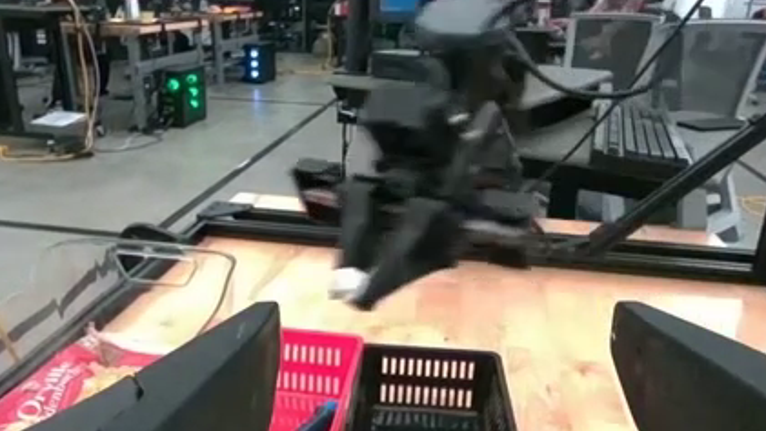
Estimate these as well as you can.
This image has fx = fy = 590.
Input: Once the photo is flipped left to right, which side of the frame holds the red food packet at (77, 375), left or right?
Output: right
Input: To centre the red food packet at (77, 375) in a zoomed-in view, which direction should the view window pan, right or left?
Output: left
